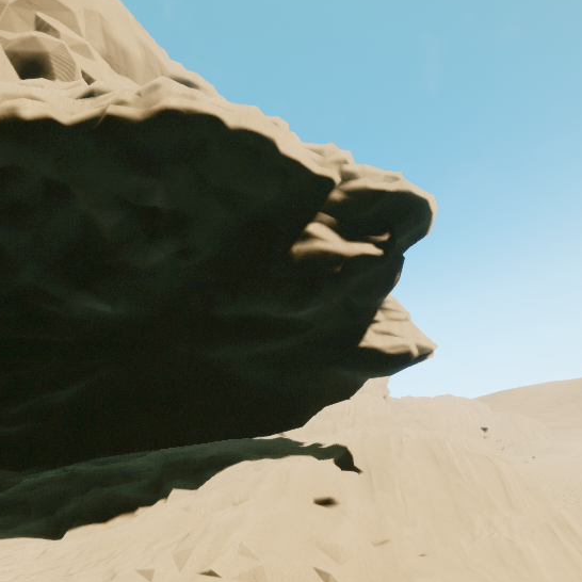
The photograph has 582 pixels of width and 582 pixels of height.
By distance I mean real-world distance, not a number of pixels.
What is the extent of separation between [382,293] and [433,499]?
7590mm

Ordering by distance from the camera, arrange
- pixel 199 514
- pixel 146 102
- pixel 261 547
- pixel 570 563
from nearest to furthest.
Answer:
pixel 261 547, pixel 199 514, pixel 146 102, pixel 570 563

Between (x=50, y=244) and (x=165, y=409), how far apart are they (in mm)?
5370

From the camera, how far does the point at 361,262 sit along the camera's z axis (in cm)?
955

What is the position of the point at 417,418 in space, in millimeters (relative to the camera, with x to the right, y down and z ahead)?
(11448, 11476, 30176)

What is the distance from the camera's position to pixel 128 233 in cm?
834

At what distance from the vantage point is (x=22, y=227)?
7.75 m

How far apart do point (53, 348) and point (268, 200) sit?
21.7 ft

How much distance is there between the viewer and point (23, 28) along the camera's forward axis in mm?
18010

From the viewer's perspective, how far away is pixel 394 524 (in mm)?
7276

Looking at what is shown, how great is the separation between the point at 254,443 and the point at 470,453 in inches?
412

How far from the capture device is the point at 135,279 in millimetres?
9164

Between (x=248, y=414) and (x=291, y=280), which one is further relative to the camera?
(x=248, y=414)

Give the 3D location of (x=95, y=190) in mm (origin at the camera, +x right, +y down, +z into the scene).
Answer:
(-4227, -2191, 7641)

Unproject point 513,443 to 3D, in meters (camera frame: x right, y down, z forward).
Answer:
(42.99, 29.48, 63.60)

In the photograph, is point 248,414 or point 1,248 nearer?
point 1,248

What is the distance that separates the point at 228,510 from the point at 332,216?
6986 mm

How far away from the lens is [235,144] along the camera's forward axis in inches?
302

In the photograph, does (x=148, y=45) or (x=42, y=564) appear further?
(x=148, y=45)

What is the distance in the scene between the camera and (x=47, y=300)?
344 inches

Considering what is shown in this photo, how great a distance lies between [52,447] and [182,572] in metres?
7.62

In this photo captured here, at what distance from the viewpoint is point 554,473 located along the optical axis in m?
36.4

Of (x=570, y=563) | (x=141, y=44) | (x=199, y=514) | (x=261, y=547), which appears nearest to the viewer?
(x=261, y=547)
